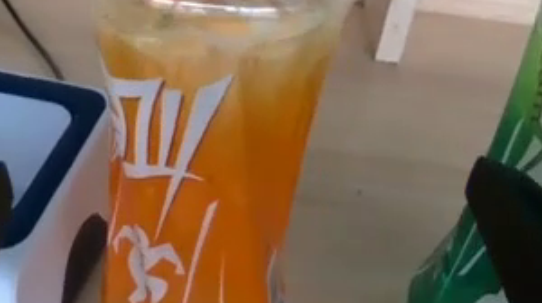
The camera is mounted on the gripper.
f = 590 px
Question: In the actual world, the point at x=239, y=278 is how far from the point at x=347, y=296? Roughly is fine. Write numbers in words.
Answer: One hundred nine millimetres

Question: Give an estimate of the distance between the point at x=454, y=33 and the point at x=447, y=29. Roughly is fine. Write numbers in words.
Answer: Seven millimetres

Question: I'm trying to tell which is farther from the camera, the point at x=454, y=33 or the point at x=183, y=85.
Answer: The point at x=454, y=33

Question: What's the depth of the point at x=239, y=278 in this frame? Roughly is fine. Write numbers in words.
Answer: One hundred eighty-eight millimetres

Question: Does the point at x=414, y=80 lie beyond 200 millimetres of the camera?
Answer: Yes

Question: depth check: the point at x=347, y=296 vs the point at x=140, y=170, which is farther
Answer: The point at x=347, y=296

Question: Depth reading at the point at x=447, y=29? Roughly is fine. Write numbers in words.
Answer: Five hundred twenty-one millimetres

